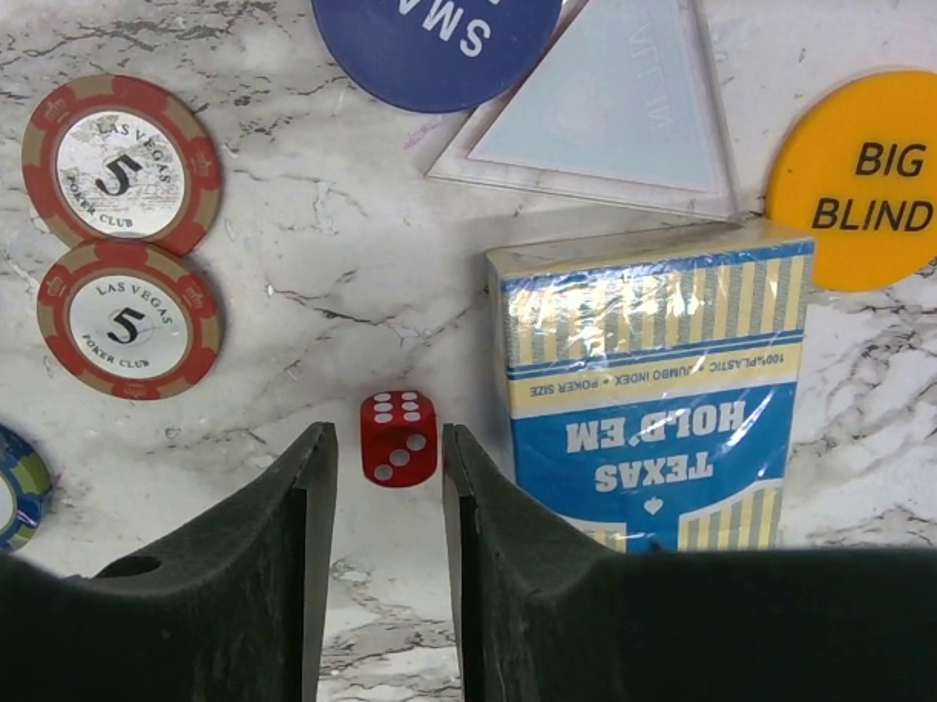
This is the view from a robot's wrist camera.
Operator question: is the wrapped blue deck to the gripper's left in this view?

no

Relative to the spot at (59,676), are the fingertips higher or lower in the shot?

higher

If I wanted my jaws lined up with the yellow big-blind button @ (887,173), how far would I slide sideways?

right by 4.3in

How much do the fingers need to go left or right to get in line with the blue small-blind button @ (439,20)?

right by 0.4in

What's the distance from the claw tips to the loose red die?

0.1in

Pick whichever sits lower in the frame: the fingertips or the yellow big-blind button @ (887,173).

the fingertips

